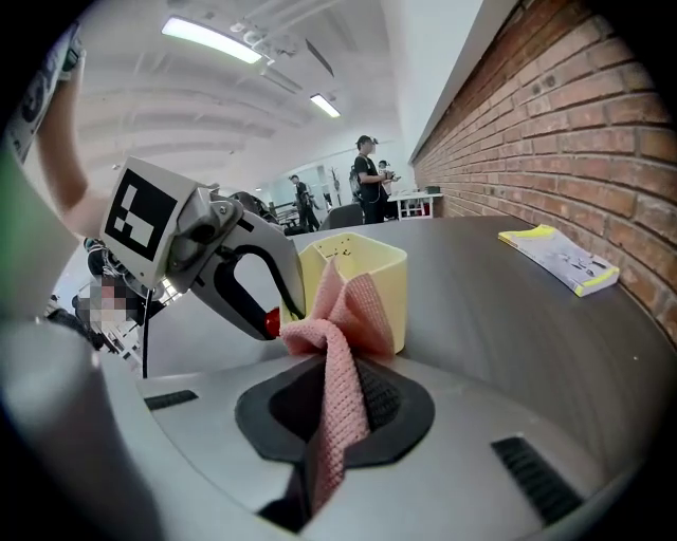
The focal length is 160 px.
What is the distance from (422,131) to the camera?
1300 millimetres

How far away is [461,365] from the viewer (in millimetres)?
117

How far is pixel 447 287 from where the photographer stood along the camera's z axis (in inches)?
8.75

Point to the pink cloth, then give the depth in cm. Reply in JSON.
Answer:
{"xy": [341, 318], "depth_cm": 10.8}

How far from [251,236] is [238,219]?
0.058ft

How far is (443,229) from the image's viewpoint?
0.459m

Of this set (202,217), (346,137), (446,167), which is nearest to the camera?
(202,217)

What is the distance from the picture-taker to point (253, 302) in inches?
5.95

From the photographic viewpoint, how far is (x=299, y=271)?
0.471ft

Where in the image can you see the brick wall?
(571, 117)

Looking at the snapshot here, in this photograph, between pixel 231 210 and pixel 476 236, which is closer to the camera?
pixel 231 210

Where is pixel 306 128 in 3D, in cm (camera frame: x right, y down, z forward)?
(-111.0, -436.4, 397.5)

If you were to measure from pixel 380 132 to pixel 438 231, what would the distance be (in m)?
4.982

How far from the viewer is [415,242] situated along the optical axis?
41.4cm

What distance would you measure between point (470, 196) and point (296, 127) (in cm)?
553.5

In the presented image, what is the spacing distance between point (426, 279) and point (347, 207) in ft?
3.987

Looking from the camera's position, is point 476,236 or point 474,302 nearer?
point 474,302

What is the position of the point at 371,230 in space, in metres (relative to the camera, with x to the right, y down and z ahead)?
(0.122, -0.146, 0.624)

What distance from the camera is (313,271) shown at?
0.195 metres
